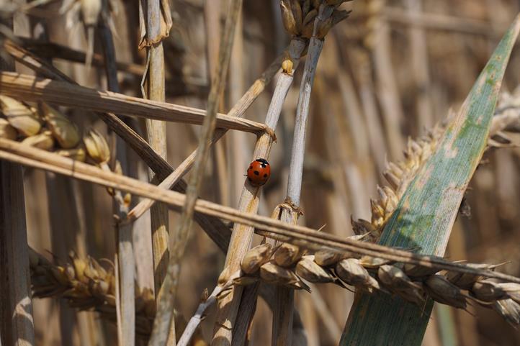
> Find which of the dry wheat stem at (217, 136) and the spot at (27, 147) lies farther from the camera.
The dry wheat stem at (217, 136).
> Looking at this photo, what's the depth of the dried husk at (401, 284)?
About 7.5in.
> The spot at (495, 293) — depth?
About 7.5in.
